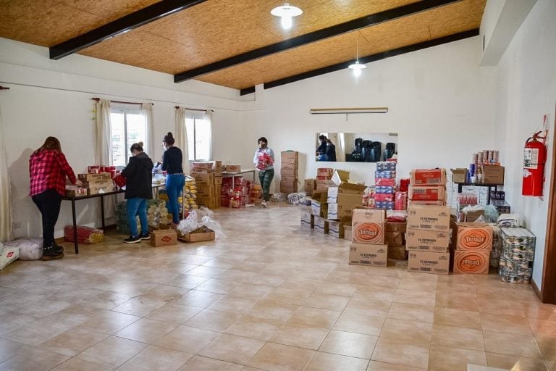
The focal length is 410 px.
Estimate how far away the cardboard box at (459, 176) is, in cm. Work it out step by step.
Edge pixels: (450, 170), (467, 170)
Physical size ≈ 28.9 cm
Size in the image = 467 − 450 = 17 px
Depth = focal length × physical size / size in the image = 410 × 28.9 / 17 = 697.0 cm
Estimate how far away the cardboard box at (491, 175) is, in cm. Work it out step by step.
Edge pixels: (481, 174), (504, 174)
Physical size ≈ 33.8 cm
Size in the image = 504 − 481 = 23 px
Depth = focal length × physical size / size in the image = 410 × 33.8 / 23 = 602.5 cm
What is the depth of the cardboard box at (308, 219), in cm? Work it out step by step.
Edge pixels: (307, 209), (307, 227)
Physical size ≈ 31.5 cm
Size in the image = 227 − 209 = 18 px
Depth = focal length × physical size / size in the image = 410 × 31.5 / 18 = 717.5 cm
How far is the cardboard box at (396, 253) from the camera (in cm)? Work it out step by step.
Edge pixels: (388, 252), (407, 252)
Physical size ≈ 24.4 cm
Size in the image = 407 − 388 = 19 px
Depth = focal length × physical size / size in the image = 410 × 24.4 / 19 = 526.5 cm
